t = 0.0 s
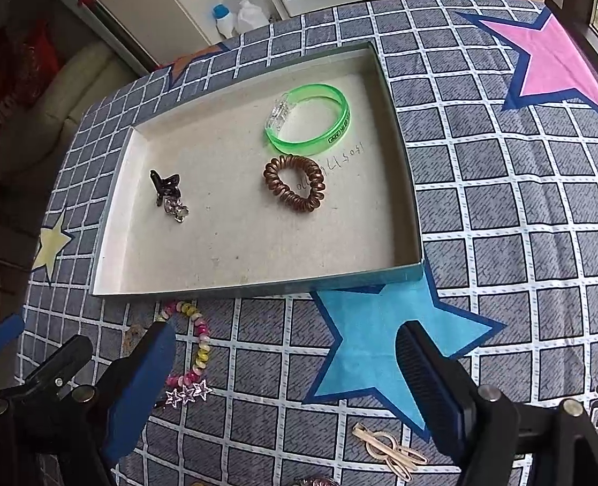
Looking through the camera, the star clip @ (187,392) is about 23.1 cm away.
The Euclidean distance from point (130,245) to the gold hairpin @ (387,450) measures 30.2 cm.
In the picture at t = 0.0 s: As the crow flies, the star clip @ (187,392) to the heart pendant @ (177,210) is 16.4 cm.
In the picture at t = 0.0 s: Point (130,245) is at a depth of 31.5 cm.
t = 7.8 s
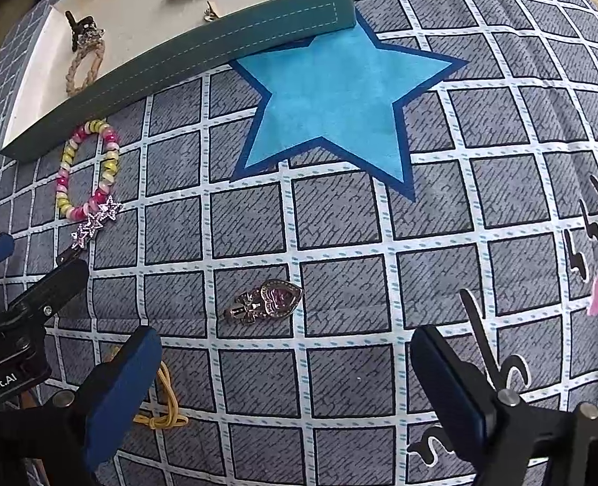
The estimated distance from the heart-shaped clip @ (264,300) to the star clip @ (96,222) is 11.8 cm.
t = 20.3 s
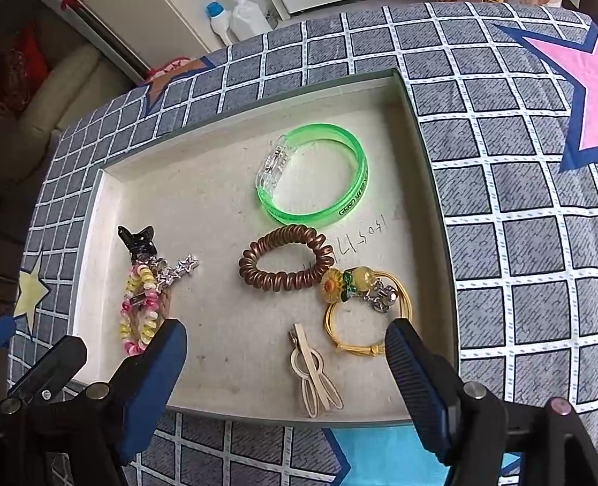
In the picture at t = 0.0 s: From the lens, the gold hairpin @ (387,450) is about 17.4 cm away.
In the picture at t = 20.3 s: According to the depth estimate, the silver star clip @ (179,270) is 23.4 cm from the camera.
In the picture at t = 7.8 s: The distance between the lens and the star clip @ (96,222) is 17.3 cm.
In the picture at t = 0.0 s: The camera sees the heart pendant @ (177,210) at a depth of 29.4 cm.
